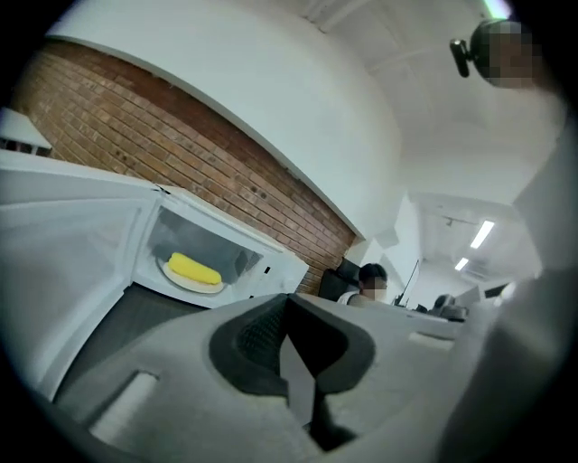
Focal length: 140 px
I'd like the distance from the camera to the spot at pixel (340, 112). Measure in cm. Just the number. Answer: 77.5
Please tell me the depth of the white plate at (183, 283) as seen from the camera. Measure in cm. Just the number. Answer: 28.6
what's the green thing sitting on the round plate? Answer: the thing on the plate is actually yellow, not green.
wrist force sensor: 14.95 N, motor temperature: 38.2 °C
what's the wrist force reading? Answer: 14.95 N
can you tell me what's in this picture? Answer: it's a wide-angle view from a gripper in a white room with a brick wall, showing an open white compartment with a yellow item on a plate, and people in the background.
For this image, determine the depth of the spot at pixel (230, 137). Measure in cm. Just the number. Answer: 62.3
How much larger is the depth of the spot at pixel (371, 214) than that of the spot at pixel (264, 280) in cm? Just the number. Answer: 86.4
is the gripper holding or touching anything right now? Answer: it doesn't look like it's holding anything.
